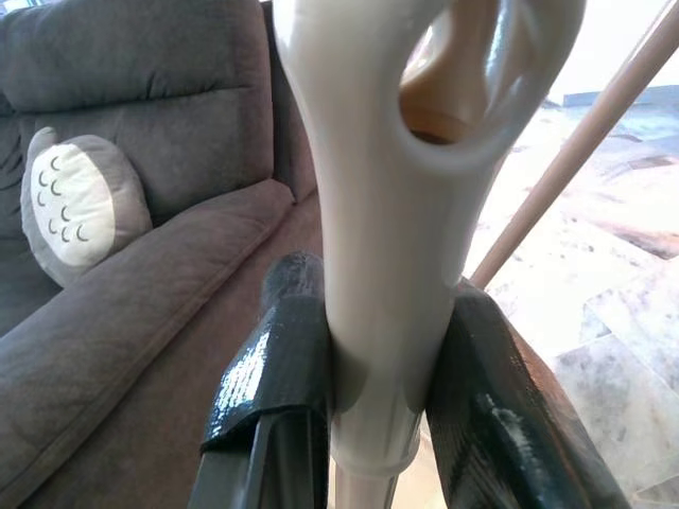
Tell me which of pixel (199, 210) and pixel (145, 442) is more distant from the lens.
The farther one is pixel (199, 210).

Is pixel (220, 185) nearer than 30 centimetres to the camera or not? Answer yes or no.
no

Need depth of pixel (586, 294) from the camera. [cm]
It's about 117 centimetres away.

ok so pixel (103, 87) and pixel (625, 321), which one is further away from the camera in this shot
Pixel (625, 321) lies farther out.

